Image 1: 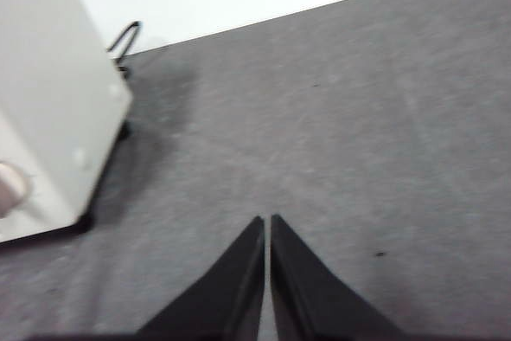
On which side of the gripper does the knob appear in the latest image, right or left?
Left

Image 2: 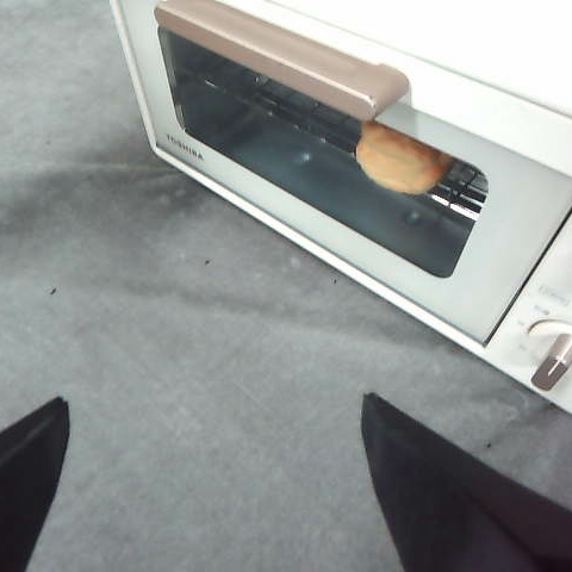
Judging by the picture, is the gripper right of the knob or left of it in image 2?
Left

